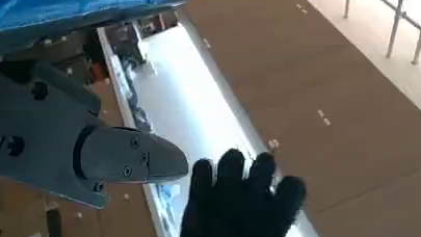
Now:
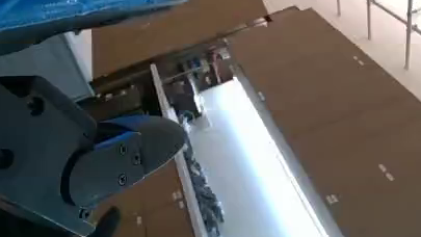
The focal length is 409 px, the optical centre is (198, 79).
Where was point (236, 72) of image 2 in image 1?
[181, 18]
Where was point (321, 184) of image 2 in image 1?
[263, 129]
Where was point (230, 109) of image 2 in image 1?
[174, 58]
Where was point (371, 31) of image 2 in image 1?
out of view
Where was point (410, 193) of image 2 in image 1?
[344, 137]
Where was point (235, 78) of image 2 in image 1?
[180, 24]
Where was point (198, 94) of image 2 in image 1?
[142, 40]
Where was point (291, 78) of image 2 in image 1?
[236, 26]
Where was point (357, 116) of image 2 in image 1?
[299, 64]
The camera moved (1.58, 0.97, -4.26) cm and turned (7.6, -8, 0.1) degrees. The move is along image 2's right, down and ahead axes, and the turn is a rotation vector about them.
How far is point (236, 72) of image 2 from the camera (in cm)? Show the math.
Same point in image 1: (181, 18)
Lens distortion: small
Without the rotation = (181, 18) rotated by (-7.6, 8, -0.1) degrees = (238, 73)
Disparity in x = 238 − 236 = 2 px, too small to triangulate
Estimated depth ≈ 339.7 cm
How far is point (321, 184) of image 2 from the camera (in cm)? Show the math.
Same point in image 1: (263, 129)
Lens distortion: small
Without the rotation = (263, 129) rotated by (-7.6, 8, -0.1) degrees = (326, 188)
Disparity in x = 326 − 321 = 5 px, too small to triangulate
Estimated depth ≈ 225.9 cm
